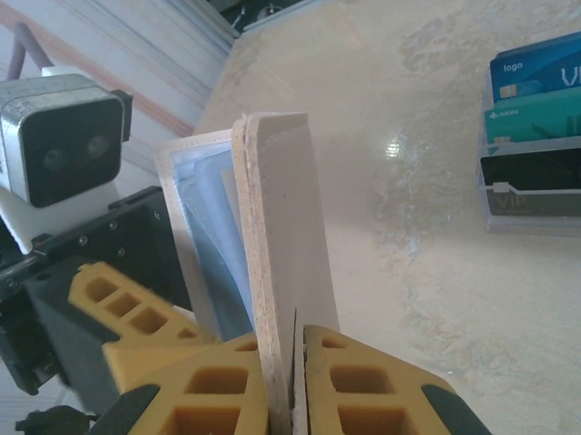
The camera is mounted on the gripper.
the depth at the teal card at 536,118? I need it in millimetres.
255 millimeters
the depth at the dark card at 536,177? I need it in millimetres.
252 millimeters
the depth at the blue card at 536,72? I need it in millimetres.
258 millimeters
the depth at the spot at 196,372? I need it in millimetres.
69 millimeters
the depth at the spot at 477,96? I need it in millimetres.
352 millimeters
